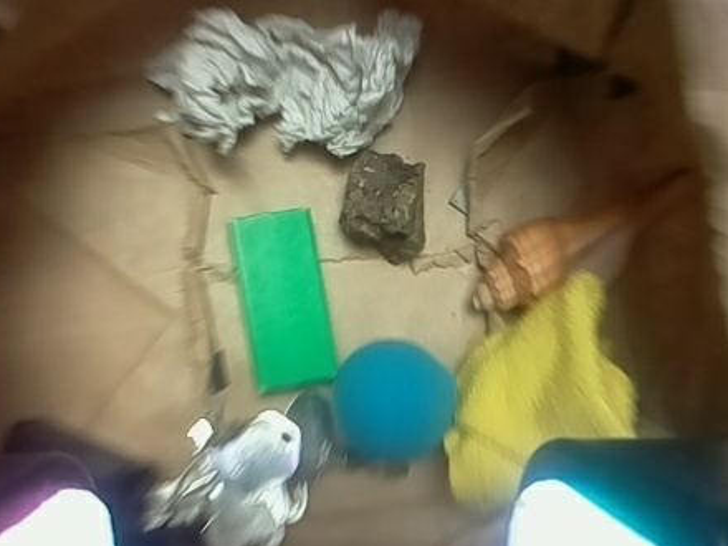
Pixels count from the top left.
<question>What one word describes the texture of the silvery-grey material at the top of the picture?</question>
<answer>Crumpled</answer>
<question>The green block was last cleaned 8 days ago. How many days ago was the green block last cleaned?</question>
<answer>The green block was last cleaned 8 days ago.</answer>
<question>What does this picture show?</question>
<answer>A robot gripper's view into a brown cardboard box holding a green block, a blue ball, a yellow cloth, a spiral shell, a dark brown lump, some silvery-grey material and a shiny silver object.</answer>
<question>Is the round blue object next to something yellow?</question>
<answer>Yes, it is.</answer>
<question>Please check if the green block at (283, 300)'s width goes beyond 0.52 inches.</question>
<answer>yes</answer>
